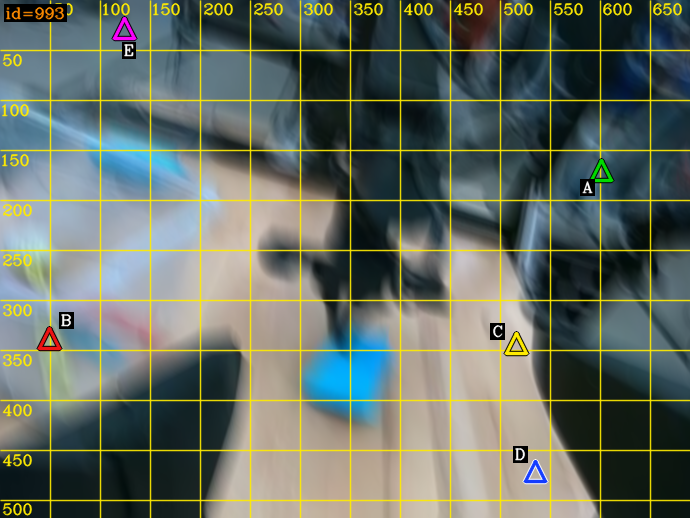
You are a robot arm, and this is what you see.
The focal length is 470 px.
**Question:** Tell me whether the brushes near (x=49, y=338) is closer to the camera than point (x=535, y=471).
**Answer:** yes

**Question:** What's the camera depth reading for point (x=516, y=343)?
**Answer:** 59.6 centimeters

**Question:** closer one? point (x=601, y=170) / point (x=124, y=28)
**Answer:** point (x=601, y=170)

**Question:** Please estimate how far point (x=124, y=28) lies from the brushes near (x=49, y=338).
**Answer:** 470.6 centimeters

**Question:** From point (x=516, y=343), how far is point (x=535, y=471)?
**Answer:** 18.9 centimeters

